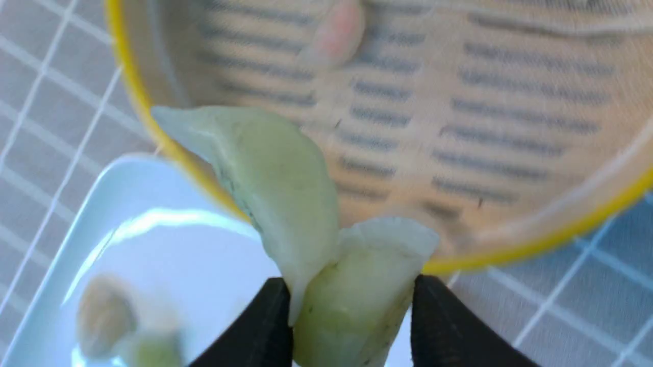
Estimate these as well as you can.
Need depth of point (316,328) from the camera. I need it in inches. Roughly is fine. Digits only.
4

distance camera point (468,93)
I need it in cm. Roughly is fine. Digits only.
21

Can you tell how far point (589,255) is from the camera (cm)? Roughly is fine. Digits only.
24

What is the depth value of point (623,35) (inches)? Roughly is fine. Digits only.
8

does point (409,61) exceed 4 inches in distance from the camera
yes

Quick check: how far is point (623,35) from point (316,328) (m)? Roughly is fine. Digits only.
0.18

